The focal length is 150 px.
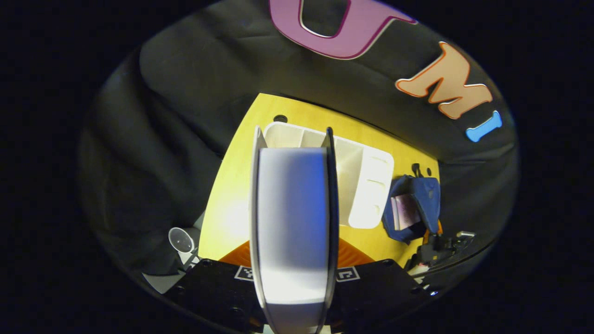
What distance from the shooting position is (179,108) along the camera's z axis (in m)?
0.351

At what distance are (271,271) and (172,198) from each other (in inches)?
32.74

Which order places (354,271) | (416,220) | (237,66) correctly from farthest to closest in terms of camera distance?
1. (416,220)
2. (237,66)
3. (354,271)

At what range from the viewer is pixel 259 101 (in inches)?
22.16

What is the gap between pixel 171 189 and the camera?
543 mm

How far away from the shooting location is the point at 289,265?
72 mm

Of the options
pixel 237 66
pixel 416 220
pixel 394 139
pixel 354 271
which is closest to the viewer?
pixel 354 271

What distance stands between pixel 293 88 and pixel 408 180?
599 millimetres

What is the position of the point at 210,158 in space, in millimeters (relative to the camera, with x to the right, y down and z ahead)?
(-480, -78, 719)

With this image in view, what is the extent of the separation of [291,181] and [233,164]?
1.469 feet

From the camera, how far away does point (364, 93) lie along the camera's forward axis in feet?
1.237

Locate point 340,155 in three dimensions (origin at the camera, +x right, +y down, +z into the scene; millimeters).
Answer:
(128, -53, 426)

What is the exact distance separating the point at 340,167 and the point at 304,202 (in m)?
0.445

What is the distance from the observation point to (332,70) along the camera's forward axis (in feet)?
1.030

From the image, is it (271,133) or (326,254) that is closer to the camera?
(326,254)

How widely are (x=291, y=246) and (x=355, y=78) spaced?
459 mm

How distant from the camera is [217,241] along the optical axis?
1.279 ft

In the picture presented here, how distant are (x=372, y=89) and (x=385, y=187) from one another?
33.1 centimetres

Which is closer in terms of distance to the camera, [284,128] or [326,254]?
[326,254]

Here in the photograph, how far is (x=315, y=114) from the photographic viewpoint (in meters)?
0.588

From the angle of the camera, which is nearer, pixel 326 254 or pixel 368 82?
pixel 326 254

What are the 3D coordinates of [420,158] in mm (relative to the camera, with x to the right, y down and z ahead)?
(704, -78, 639)

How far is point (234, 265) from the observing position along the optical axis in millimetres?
72
